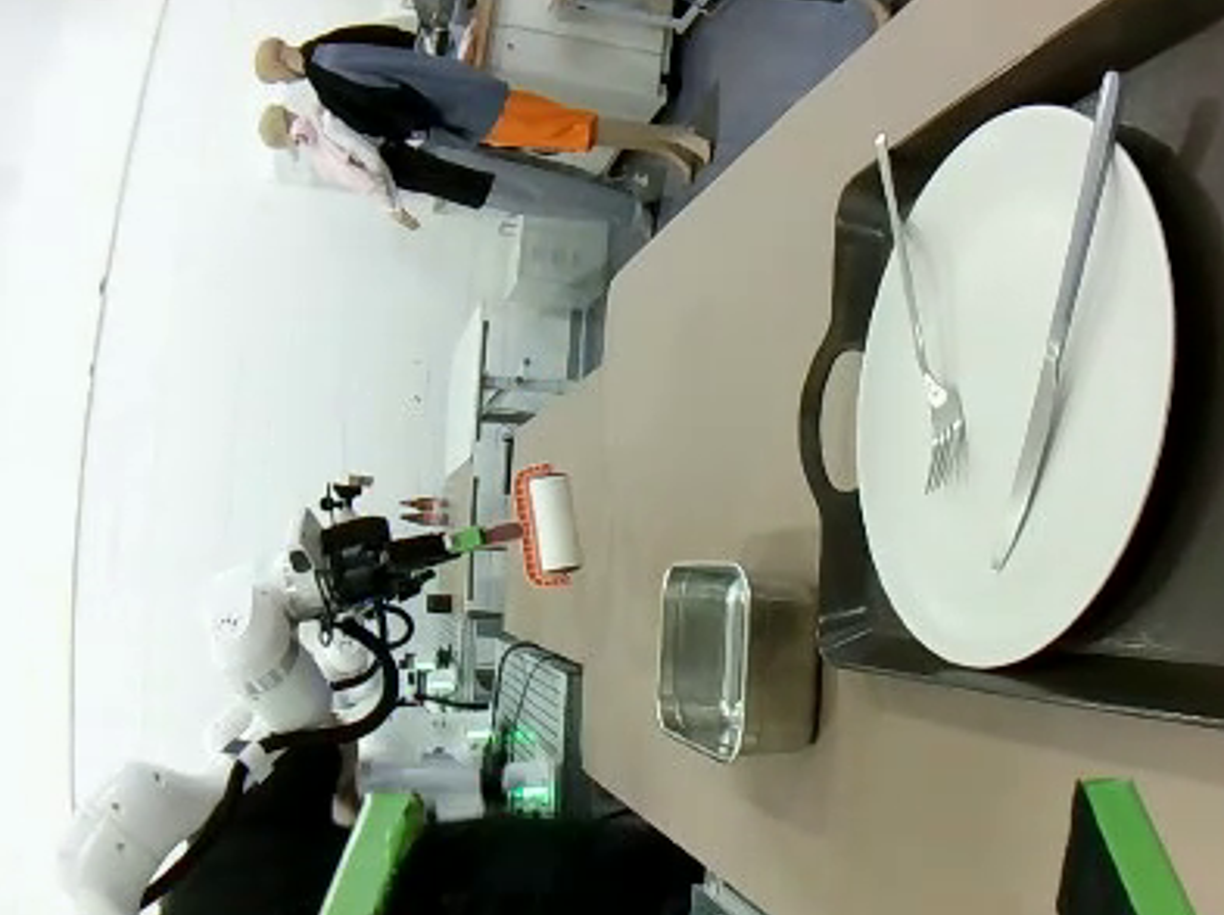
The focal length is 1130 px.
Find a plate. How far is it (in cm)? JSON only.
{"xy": [991, 222], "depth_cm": 52.9}
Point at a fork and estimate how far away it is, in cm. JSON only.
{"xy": [942, 399], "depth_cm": 55.7}
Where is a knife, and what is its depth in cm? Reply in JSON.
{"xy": [1032, 465], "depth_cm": 48.6}
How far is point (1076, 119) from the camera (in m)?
0.46
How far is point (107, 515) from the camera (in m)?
4.81
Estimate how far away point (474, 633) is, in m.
4.71
